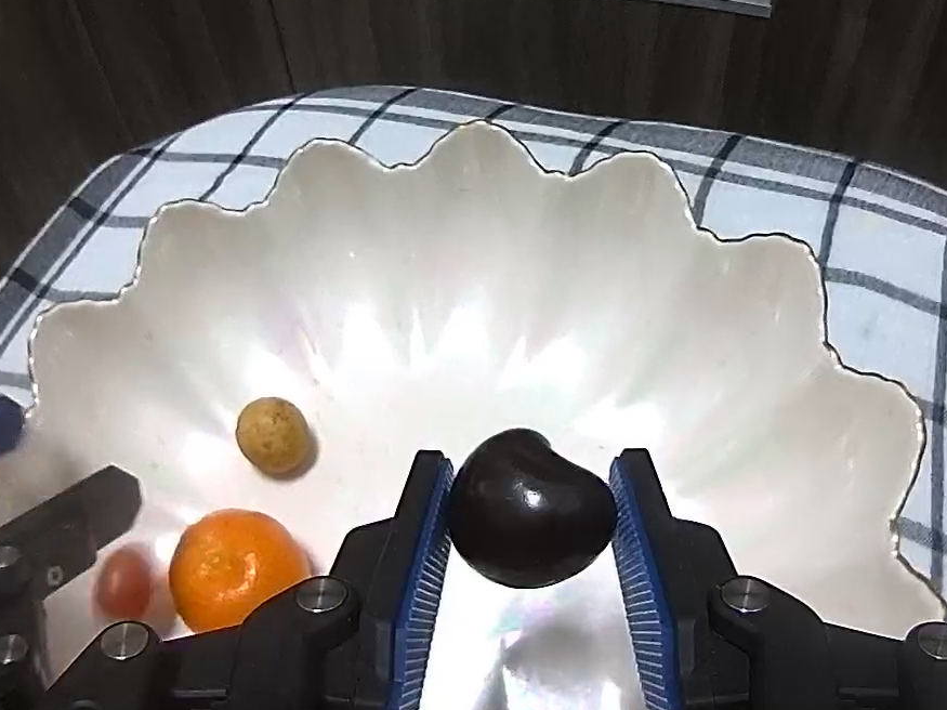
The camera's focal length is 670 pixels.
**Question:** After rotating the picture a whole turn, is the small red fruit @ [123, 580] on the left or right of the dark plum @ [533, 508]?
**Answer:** left

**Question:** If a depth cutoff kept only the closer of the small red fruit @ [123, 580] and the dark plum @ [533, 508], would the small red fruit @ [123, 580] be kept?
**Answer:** no

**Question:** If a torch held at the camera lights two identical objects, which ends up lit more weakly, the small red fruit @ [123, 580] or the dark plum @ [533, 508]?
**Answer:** the small red fruit

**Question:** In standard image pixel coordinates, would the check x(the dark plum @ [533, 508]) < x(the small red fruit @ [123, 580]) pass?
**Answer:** no

